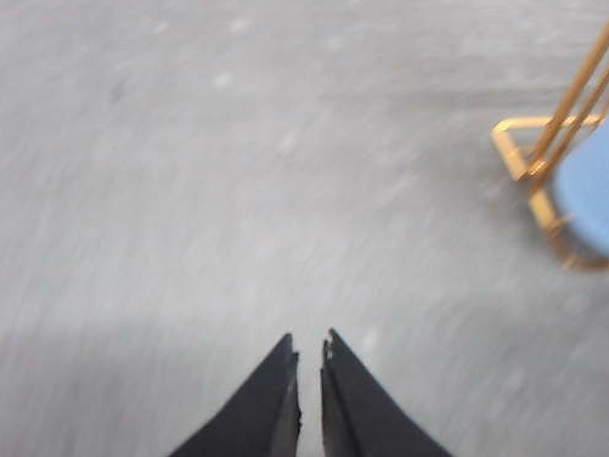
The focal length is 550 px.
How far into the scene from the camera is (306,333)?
0.970 feet

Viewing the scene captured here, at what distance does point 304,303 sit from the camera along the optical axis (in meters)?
0.307

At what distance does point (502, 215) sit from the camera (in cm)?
35.7

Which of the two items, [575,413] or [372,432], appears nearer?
[372,432]

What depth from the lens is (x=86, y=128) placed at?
14.93 inches

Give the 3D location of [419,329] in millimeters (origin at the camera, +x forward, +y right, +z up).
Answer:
(302, 63, -55)

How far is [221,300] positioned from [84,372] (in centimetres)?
7.6

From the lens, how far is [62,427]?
0.259 m

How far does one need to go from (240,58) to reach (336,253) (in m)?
0.199

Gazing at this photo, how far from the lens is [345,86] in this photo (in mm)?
427

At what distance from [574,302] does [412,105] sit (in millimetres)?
184

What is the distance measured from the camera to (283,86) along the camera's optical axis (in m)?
0.422

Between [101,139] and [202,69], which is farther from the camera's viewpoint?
[202,69]

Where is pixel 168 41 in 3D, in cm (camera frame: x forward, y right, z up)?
(44.7, -11.0, 15.1)

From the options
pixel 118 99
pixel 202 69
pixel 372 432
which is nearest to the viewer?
pixel 372 432

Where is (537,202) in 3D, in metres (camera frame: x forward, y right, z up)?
(0.363, 0.154, 0.017)

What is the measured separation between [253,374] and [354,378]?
0.019 metres

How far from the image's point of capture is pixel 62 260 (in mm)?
313

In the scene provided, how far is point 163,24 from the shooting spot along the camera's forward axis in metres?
0.460

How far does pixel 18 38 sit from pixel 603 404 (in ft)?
1.544

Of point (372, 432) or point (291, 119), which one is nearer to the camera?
point (372, 432)

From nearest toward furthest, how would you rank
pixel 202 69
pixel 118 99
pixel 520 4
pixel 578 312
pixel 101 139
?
pixel 578 312 < pixel 101 139 < pixel 118 99 < pixel 202 69 < pixel 520 4
